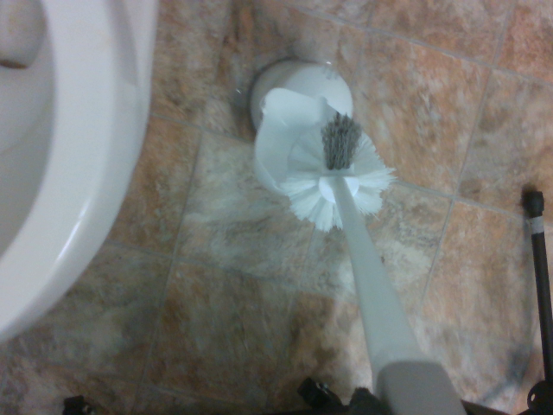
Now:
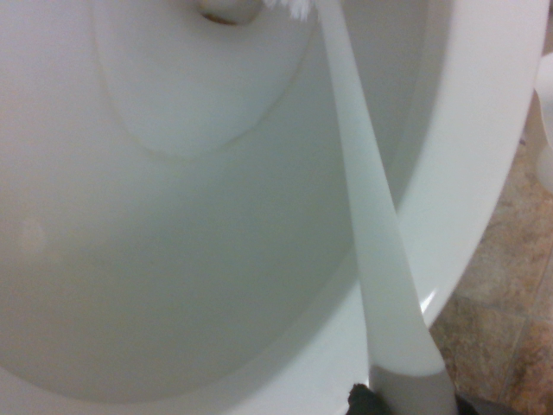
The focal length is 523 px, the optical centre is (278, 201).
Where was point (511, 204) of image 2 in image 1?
[270, 205]
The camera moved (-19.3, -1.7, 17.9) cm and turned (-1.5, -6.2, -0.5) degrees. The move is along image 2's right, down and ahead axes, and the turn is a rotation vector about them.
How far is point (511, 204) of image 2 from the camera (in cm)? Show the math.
Same point in image 1: (270, 205)
Lens distortion: small
Without the rotation = (270, 205) rotated by (1.5, 6.2, 0.5) degrees = (327, 191)
Parallax in x = 327 − 511 = -184 px
Pixels from centre = 327 − 278 = 49 px
Depth = (focal length × move right − pixels from centre × move ahead) ÷ parallax = (523 × (-19.3) − 49 × 17.9) ÷ (-184) = (-10093.9 − 877.1) ÷ (-184) = -10971 ÷ (-184) = 59.6 cm
